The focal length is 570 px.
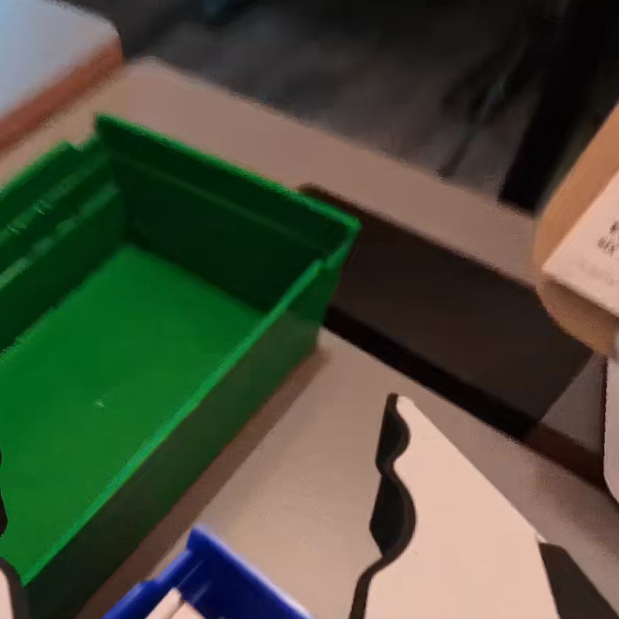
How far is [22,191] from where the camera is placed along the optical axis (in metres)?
0.37

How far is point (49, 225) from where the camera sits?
39.7cm

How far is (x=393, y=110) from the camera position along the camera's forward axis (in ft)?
6.27

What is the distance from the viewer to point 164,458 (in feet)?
0.88

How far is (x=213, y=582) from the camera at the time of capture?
0.796ft

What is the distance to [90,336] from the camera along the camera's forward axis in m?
0.41
